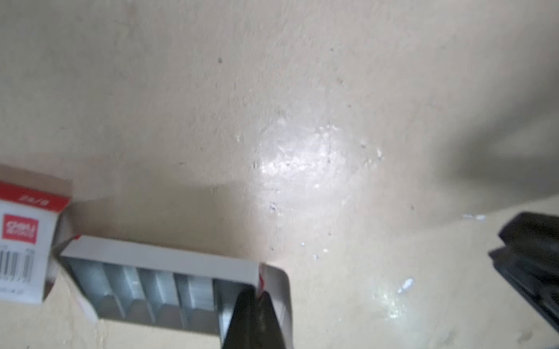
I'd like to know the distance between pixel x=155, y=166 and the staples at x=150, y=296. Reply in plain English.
The direct distance between pixel x=155, y=166 and the staples at x=150, y=296 works out to 42 millimeters.
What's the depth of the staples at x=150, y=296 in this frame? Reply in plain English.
Measured from the camera, the staples at x=150, y=296 is 89 millimeters away.
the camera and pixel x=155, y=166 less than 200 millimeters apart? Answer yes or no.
Yes
